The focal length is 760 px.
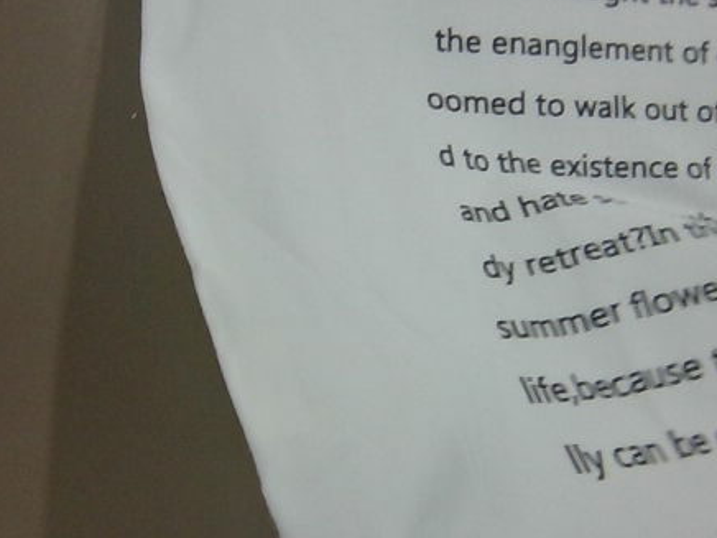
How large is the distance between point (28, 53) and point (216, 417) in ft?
0.457

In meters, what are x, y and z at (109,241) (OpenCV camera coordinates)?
(-0.085, -0.010, 0.257)

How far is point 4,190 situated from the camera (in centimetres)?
24.9

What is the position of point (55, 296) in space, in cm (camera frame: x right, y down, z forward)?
(-10.2, 0.9, 25.2)

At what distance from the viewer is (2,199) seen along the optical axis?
24.9 centimetres

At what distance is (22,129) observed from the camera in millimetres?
251

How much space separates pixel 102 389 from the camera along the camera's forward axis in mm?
255

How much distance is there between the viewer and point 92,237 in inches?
10.05

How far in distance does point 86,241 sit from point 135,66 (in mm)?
63

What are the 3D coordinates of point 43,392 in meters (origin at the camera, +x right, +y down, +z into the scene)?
(-0.105, 0.041, 0.251)

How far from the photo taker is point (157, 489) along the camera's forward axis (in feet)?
0.847

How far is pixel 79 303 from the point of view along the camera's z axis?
0.254 m

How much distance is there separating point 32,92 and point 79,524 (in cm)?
14.6

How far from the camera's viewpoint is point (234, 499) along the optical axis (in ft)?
0.866

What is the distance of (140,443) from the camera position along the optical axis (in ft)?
0.844
